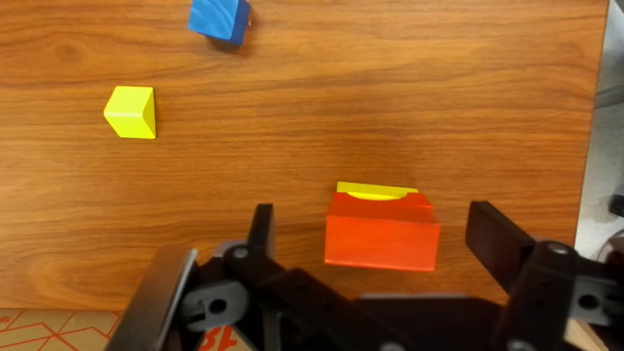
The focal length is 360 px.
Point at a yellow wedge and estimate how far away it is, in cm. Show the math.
Pixel: (129, 112)
Endpoints: (129, 86), (129, 138)
Span in pixels = 138 - 86 = 52 px
Actual span ≈ 4.0 cm
Distance = focal length * actual span / span in pixels = 360 * 4.0 / 52 = 27.7 cm
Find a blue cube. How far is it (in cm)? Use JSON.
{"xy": [219, 19], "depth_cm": 23.6}
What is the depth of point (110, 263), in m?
0.318
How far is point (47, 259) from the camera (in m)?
0.321
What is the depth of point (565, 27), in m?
0.248
